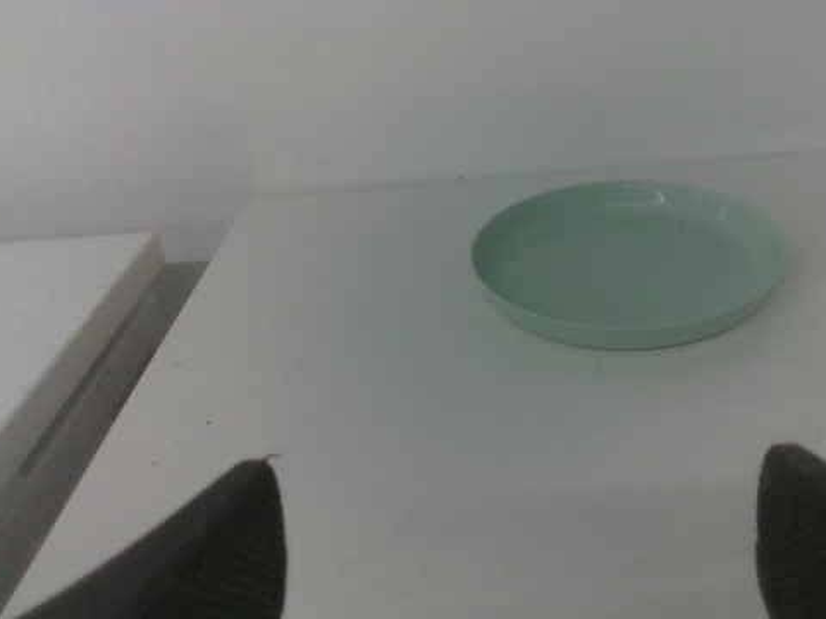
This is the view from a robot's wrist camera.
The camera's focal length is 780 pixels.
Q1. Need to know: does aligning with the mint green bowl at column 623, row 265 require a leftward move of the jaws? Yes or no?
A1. No

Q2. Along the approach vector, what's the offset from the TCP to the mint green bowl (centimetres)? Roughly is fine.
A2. Approximately 36 cm

